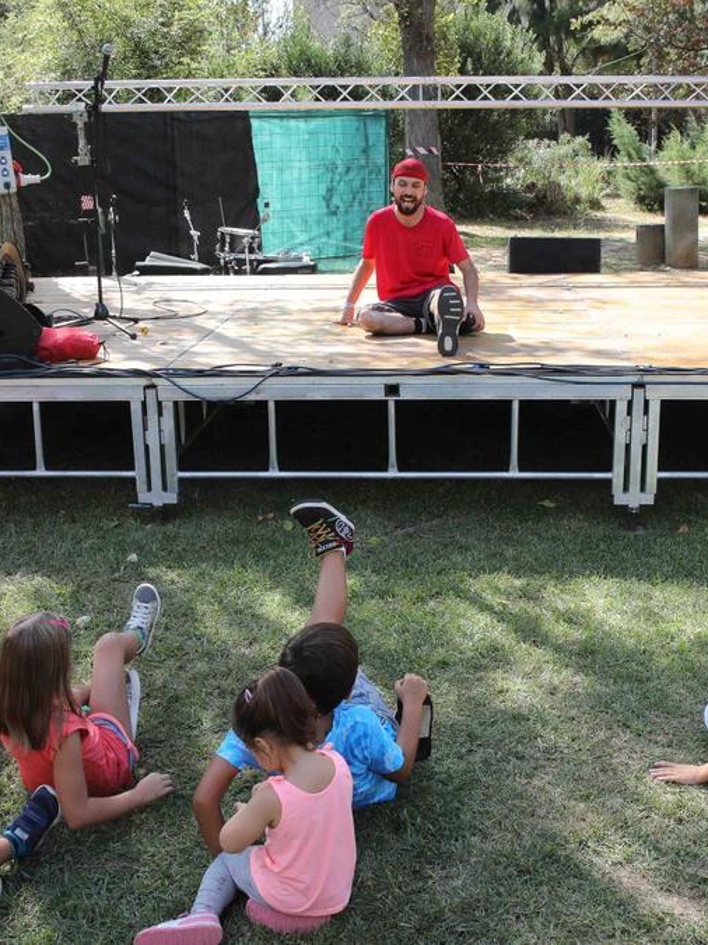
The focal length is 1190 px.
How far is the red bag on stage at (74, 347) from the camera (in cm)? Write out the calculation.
Edge pixels: (37, 345), (103, 345)
Physical size ≈ 32.4 cm
Size in pixels = 103 − 37 = 66 px
Depth = focal length × physical size ÷ size in pixels = 1190 × 32.4 ÷ 66 = 584.2 cm
